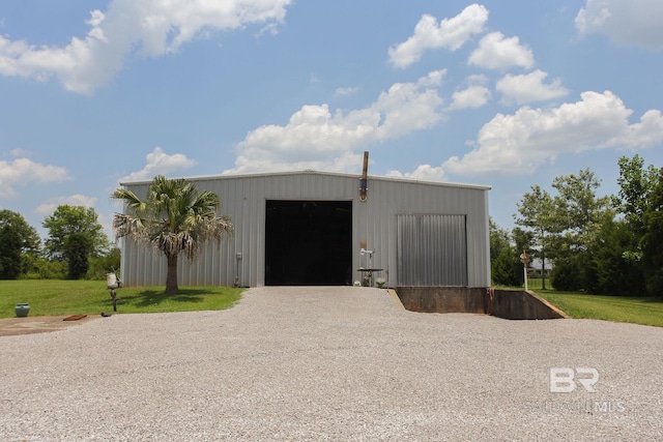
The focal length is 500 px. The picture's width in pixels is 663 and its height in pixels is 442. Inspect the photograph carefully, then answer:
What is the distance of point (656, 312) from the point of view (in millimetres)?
16250

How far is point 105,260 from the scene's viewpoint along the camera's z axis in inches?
1624

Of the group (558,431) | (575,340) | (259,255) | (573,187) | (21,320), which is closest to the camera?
(558,431)

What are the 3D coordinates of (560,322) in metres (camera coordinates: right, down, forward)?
(5.66, 2.51, 12.41)

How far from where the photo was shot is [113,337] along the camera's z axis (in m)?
9.53

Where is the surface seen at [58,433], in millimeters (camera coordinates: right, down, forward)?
(-2406, 1871, 4430)

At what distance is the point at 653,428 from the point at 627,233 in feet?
88.0

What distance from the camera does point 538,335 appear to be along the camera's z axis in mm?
9977

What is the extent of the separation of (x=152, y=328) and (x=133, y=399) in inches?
216

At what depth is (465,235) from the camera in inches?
826

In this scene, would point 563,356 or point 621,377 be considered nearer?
point 621,377

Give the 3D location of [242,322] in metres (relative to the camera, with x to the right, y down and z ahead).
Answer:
(-2.02, 2.31, 11.46)

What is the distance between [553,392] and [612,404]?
62 cm

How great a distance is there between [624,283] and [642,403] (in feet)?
81.6

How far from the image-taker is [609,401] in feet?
17.8

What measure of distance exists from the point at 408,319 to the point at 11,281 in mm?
35905

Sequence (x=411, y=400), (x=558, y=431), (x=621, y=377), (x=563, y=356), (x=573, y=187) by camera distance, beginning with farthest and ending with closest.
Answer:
1. (x=573, y=187)
2. (x=563, y=356)
3. (x=621, y=377)
4. (x=411, y=400)
5. (x=558, y=431)

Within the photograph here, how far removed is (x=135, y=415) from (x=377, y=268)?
1606 cm

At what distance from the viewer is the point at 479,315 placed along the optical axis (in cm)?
1955

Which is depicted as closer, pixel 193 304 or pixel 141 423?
pixel 141 423

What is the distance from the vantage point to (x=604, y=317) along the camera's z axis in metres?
13.3

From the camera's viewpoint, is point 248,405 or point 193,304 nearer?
point 248,405

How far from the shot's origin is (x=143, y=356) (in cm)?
767
